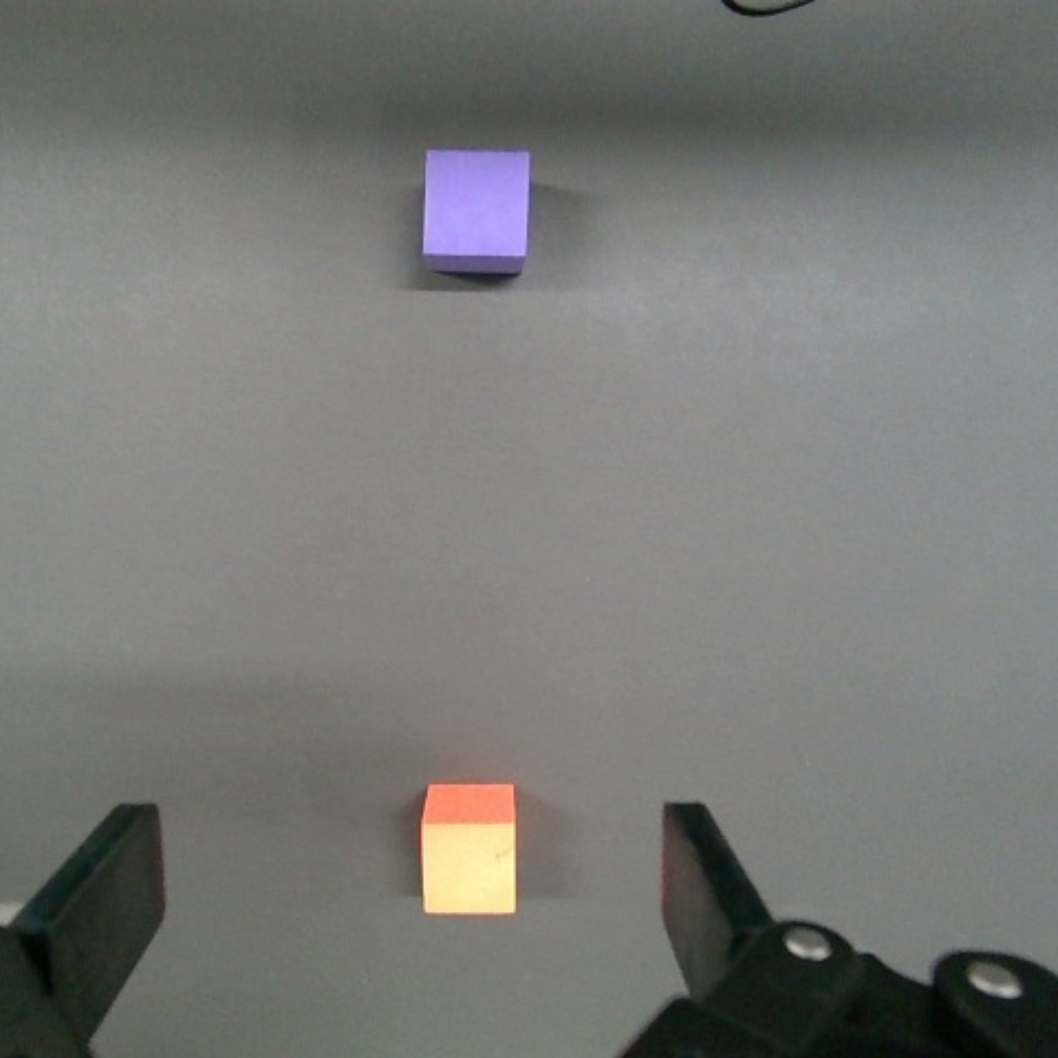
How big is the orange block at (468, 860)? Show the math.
Physical size: about 8.5 cm
Opposite edges: (468, 783), (468, 915)
Size in the image = 915 - 783 = 132 px
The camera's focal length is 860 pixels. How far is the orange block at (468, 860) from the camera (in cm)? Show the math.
Distance = focal length * physical size / size in the image = 860 * 8.5 / 132 = 55.4 cm
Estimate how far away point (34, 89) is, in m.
0.562
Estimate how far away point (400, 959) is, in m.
0.626
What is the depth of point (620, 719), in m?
0.595
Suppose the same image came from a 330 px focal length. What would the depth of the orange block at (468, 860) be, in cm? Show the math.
Distance = focal length * physical size / size in the image = 330 * 8.5 / 132 = 21.2 cm
